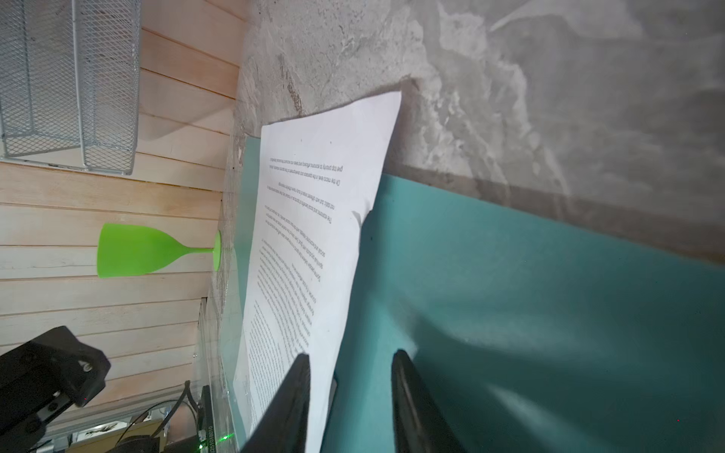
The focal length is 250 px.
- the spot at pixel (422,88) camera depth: 10.4 cm
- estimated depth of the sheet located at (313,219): 16.5 cm
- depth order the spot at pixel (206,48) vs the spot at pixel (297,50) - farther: the spot at pixel (206,48)
